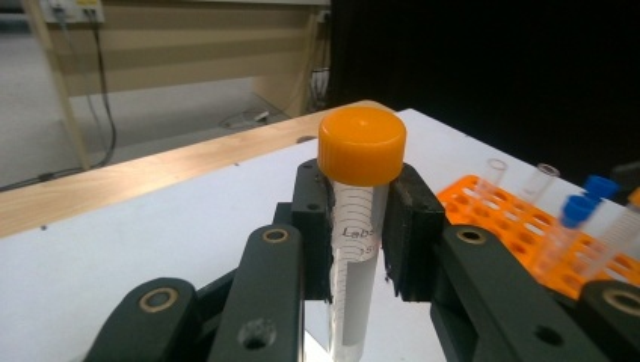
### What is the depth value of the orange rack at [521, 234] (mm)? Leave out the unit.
307

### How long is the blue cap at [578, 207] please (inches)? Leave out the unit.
0.9

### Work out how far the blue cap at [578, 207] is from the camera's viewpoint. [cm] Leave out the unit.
21.3

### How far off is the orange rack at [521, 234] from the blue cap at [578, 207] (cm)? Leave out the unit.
10.2

